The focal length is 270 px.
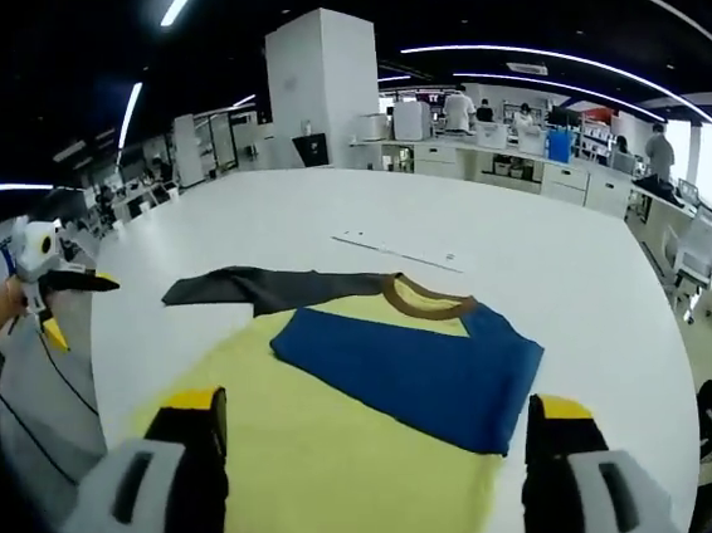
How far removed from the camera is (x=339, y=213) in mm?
705

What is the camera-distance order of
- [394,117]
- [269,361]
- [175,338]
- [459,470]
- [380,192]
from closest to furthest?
[459,470] < [269,361] < [175,338] < [380,192] < [394,117]

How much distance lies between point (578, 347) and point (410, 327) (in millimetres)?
229

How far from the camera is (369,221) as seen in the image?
24.63 inches

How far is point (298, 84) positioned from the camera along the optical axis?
2476 millimetres

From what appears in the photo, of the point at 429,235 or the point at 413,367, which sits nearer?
the point at 413,367

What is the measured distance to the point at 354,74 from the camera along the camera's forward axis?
2.54 meters

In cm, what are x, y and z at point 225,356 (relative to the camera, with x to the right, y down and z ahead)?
(-17.1, 11.6, 30.3)

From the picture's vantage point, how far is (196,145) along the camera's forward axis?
494.3cm

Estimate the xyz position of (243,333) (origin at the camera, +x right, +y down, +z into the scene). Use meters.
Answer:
(-0.157, 0.092, 0.336)

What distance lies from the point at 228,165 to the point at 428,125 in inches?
206.25

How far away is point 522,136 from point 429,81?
16.801 ft

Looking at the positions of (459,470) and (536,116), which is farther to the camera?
(536,116)

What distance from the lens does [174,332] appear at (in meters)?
0.35

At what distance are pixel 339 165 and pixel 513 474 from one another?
297.7 cm

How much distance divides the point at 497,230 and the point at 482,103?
6684 millimetres

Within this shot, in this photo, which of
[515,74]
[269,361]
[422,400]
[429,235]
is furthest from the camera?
[515,74]

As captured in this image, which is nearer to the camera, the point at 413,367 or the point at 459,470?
the point at 459,470

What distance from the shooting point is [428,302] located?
35.3 centimetres

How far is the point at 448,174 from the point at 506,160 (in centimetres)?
261.4

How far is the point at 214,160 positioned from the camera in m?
5.35

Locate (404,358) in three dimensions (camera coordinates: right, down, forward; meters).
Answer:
(0.053, 0.102, 0.275)

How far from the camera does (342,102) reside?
256.2cm
